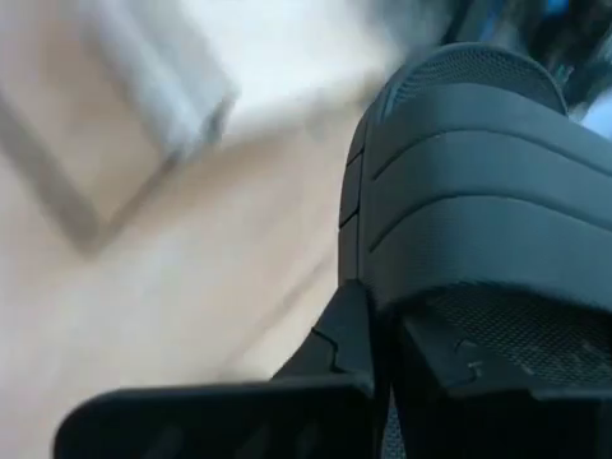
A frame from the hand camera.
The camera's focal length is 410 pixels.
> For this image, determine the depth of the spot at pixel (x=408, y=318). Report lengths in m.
0.081 m
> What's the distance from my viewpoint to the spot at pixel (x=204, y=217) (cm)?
43.0 cm
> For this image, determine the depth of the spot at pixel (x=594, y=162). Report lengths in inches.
5.0 in
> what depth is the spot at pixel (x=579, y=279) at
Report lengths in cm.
9.7 cm
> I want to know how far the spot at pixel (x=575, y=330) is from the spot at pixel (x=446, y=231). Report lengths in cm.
7.2 cm
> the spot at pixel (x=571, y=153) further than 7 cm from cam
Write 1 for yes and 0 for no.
1
